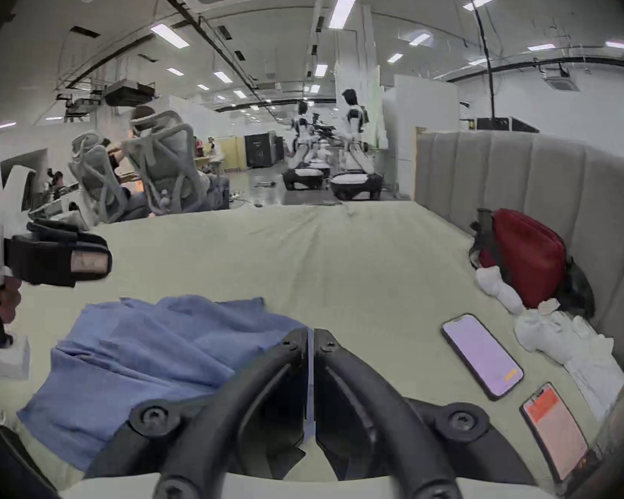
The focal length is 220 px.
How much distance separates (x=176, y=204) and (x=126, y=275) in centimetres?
85.9

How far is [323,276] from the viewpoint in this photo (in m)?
0.466

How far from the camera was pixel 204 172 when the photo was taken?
133.6 cm

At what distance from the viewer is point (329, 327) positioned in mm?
335

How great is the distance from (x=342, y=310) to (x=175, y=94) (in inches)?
330.91

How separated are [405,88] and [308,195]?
2104mm

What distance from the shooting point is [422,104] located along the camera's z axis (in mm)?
2195

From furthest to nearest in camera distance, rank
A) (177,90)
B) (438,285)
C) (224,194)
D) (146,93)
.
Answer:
(177,90) > (146,93) > (224,194) > (438,285)

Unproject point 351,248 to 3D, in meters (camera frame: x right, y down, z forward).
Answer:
(0.106, -0.003, 0.578)

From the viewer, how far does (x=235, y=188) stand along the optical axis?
165.70 inches

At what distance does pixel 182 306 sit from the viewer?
1.188 feet

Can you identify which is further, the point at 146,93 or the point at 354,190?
the point at 146,93

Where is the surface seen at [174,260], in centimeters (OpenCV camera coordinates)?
(-39.6, 3.8, 54.4)

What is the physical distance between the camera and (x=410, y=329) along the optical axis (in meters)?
0.313

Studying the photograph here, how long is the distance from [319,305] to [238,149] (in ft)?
24.356

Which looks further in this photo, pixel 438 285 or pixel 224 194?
pixel 224 194

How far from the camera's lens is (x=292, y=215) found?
865mm

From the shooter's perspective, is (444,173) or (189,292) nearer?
(189,292)

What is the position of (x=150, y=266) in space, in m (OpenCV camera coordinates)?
(-0.465, 0.055, 0.512)

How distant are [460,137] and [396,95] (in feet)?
7.879

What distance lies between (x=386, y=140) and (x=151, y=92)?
7118mm

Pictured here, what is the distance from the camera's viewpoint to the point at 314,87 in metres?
6.011

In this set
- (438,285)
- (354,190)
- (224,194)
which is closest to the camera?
(438,285)
